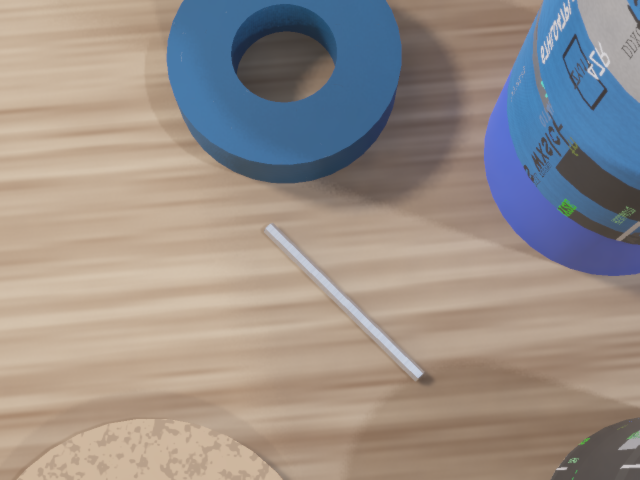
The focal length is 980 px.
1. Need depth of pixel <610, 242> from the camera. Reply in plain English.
Relative to the camera, pixel <610, 242> sits at a depth of 26.3 cm.
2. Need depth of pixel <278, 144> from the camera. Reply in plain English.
Relative to the camera, pixel <278, 144> sits at a depth of 28.8 cm.
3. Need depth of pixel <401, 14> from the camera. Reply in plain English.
Relative to the camera, pixel <401, 14> sits at a depth of 31.8 cm.
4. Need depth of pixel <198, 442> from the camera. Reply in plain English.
Relative to the camera, pixel <198, 442> sits at a depth of 28.2 cm.
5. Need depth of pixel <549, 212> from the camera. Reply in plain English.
Relative to the camera, pixel <549, 212> sits at a depth of 26.8 cm.
